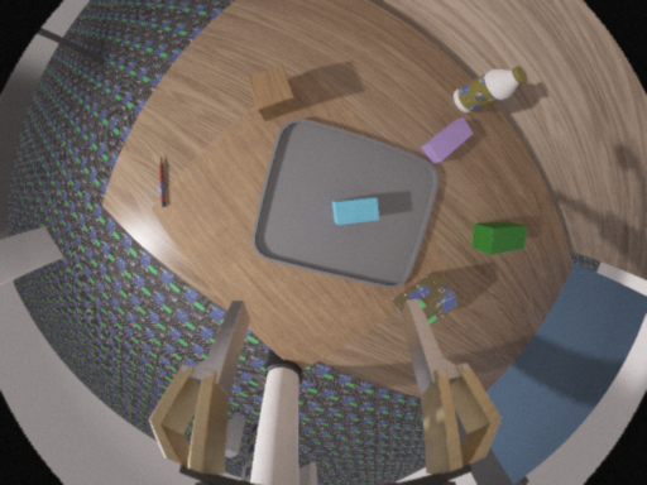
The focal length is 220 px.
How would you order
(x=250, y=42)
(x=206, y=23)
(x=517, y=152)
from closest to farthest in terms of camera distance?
(x=250, y=42)
(x=517, y=152)
(x=206, y=23)

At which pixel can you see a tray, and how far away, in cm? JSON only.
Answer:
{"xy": [343, 173], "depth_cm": 36.4}

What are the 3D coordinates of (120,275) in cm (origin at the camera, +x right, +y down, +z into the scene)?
(-153.8, 25.4, 115.9)

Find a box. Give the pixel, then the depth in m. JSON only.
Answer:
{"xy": [430, 297], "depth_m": 0.361}

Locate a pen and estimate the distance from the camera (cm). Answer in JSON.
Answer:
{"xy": [162, 183], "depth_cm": 33.7}

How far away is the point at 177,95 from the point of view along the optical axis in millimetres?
305

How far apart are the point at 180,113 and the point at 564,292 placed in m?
1.340

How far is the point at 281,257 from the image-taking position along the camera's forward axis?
39.1cm

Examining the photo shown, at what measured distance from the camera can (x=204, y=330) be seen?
50.72 inches

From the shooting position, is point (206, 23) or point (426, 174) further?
point (206, 23)

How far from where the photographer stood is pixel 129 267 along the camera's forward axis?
3.775ft

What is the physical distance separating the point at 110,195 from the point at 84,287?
2.001 metres

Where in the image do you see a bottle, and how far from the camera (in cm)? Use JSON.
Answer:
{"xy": [489, 89], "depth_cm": 23.9}

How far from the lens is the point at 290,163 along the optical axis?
1.164 ft

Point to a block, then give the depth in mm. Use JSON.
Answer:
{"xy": [355, 210], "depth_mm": 343}

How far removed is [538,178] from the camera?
0.392m

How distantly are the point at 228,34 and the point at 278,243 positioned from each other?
1.507 ft

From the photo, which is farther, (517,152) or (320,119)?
(517,152)

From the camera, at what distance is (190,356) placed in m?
1.340

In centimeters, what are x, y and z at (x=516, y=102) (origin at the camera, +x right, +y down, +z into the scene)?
(49.8, -36.1, 33.0)

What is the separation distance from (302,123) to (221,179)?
0.568 feet

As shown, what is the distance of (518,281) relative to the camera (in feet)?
1.498
